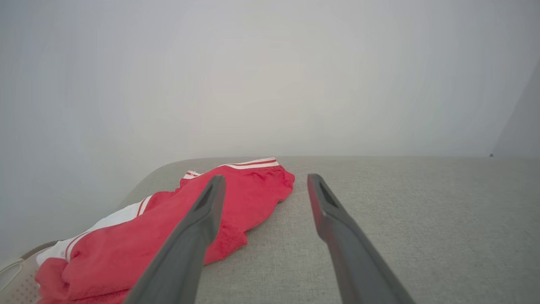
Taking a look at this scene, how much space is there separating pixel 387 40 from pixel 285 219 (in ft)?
1.693

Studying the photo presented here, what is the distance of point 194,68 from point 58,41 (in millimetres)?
343

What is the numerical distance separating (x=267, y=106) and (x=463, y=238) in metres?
0.480

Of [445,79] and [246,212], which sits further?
[445,79]

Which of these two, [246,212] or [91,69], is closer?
[246,212]

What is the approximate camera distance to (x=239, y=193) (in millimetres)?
279

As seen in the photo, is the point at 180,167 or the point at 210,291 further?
the point at 180,167

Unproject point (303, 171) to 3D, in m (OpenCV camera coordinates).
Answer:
(0.068, 0.049, 0.406)

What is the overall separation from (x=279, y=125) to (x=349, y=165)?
253 millimetres

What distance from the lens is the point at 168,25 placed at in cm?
49.4

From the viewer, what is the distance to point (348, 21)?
0.498 meters

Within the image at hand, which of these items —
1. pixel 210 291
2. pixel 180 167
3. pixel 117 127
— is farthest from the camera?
pixel 117 127

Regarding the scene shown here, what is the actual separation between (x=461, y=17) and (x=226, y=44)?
1.967 ft

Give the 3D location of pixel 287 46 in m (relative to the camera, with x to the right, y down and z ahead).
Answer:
(0.047, -0.253, 0.519)

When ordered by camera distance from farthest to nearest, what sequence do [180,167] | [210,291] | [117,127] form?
[117,127]
[180,167]
[210,291]

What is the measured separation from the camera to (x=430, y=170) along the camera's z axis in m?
0.399

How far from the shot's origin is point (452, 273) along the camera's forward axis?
0.710ft

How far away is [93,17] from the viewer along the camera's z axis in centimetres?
47.7

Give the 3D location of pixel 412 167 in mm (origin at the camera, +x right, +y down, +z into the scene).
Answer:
(288, 42, 410)

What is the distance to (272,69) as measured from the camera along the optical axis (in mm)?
544

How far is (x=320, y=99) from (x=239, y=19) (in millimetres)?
290

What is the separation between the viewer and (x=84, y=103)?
57.4 centimetres

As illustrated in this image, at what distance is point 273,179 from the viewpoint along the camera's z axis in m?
0.324
